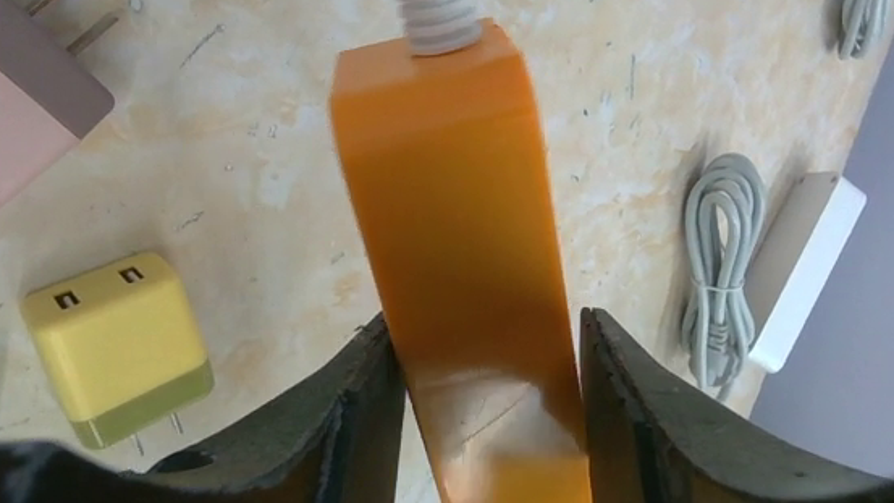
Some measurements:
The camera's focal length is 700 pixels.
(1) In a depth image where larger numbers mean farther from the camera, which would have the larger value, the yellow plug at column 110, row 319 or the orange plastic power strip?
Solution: the yellow plug
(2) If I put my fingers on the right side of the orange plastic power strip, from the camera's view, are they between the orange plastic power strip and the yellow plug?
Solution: no
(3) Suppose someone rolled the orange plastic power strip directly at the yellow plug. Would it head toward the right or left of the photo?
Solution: left
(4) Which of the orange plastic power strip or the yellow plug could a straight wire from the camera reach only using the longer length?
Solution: the yellow plug
